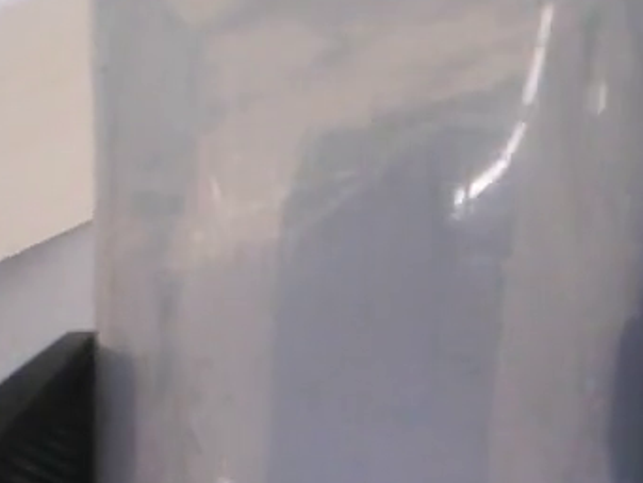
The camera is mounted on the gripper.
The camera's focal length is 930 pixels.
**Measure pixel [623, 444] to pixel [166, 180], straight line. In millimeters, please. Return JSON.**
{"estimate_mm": 59}

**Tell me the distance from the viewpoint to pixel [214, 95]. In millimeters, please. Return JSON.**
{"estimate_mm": 103}

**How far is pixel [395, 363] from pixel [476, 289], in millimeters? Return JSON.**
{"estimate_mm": 12}

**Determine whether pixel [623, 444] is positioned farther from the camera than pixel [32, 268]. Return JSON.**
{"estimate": false}

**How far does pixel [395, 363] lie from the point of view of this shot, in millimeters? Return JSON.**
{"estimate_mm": 99}

